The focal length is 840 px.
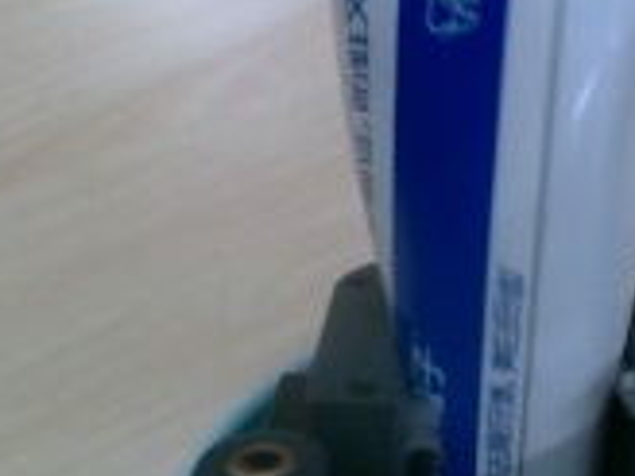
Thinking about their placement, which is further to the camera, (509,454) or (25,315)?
(25,315)

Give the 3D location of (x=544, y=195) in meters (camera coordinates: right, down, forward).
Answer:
(0.021, -0.004, 0.075)

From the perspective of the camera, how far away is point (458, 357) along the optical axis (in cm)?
7.9

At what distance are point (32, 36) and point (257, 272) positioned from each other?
11.1cm

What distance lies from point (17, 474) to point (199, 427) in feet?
0.141

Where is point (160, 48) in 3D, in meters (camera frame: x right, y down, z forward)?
(-0.048, -0.060, 0.276)

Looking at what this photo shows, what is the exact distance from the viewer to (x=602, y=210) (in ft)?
0.250

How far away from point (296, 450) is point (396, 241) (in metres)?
0.022

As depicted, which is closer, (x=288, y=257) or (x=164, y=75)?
(x=288, y=257)

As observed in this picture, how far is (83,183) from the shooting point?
0.817 ft

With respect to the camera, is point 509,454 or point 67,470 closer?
point 509,454

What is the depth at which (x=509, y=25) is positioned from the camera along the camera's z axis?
0.233ft

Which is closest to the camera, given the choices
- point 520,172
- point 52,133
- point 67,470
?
point 520,172

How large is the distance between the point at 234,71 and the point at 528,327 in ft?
0.686

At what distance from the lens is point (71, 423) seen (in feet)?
0.697

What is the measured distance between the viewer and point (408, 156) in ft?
0.254

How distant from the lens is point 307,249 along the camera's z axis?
0.238m

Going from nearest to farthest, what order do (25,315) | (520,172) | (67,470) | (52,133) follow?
(520,172)
(67,470)
(25,315)
(52,133)

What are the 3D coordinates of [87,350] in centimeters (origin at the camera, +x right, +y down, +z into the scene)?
(-5.8, 2.9, 22.2)

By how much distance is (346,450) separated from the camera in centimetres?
7.6

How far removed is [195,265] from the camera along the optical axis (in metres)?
0.236
